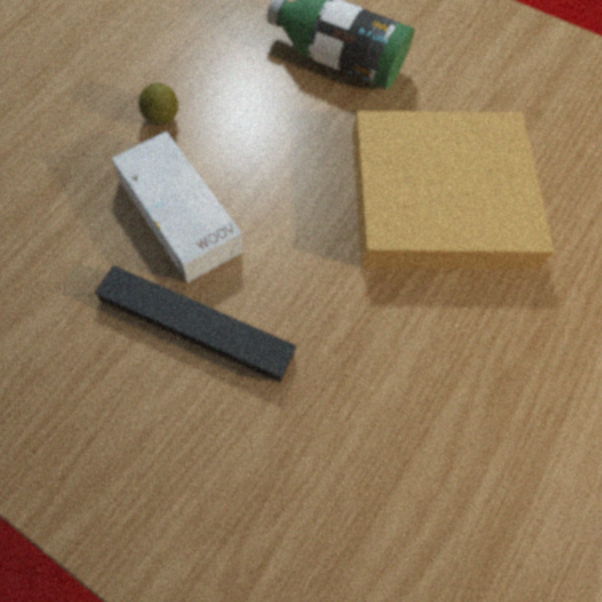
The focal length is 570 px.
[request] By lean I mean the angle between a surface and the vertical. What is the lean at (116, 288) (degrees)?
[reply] 90
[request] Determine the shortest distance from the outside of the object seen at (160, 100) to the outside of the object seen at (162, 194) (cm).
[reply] 3
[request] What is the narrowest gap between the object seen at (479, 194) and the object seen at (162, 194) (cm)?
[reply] 12
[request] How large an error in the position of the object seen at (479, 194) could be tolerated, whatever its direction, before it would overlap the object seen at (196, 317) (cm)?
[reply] 11
